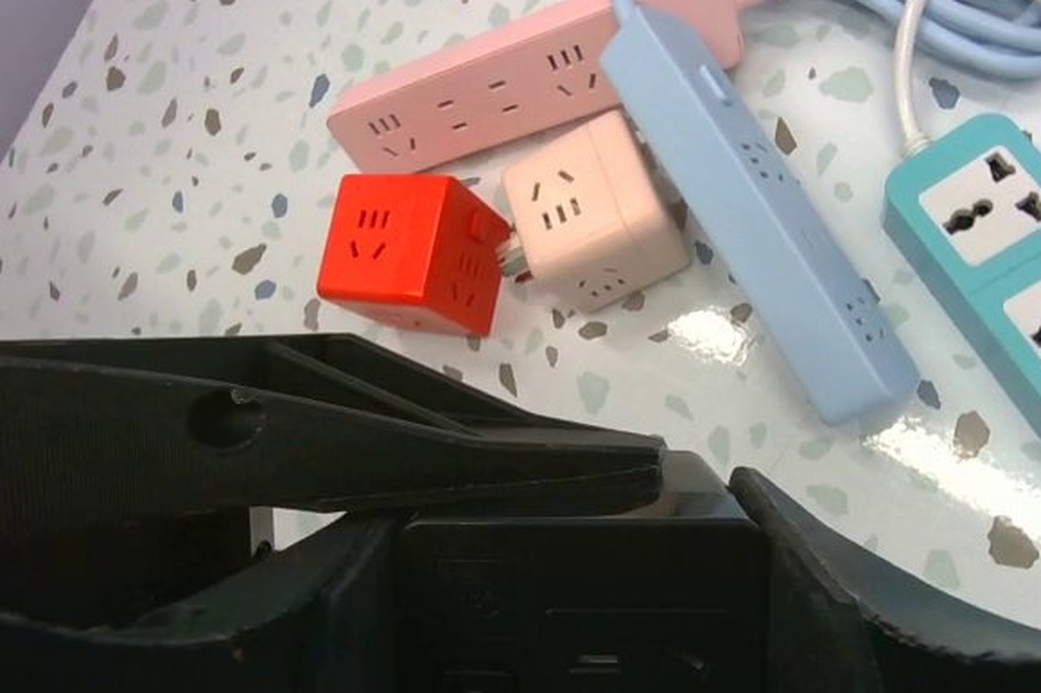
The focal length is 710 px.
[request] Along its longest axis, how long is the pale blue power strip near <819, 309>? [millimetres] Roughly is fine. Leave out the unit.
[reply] 172
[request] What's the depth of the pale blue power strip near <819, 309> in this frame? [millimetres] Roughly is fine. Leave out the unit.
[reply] 240
